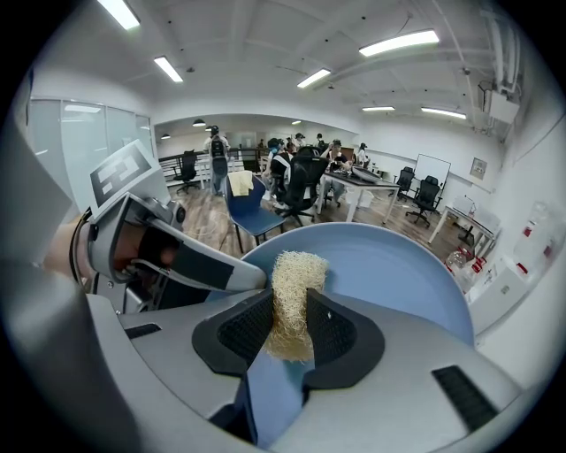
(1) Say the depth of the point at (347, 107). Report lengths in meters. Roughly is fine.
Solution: 4.27 m
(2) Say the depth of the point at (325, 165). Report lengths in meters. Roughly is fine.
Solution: 1.52 m
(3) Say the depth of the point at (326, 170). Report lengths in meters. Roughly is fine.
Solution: 2.01 m
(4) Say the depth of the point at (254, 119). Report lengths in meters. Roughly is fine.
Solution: 4.09 m
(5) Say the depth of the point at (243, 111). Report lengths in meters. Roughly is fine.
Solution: 3.28 m
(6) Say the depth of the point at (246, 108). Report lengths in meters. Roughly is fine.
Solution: 3.26 m
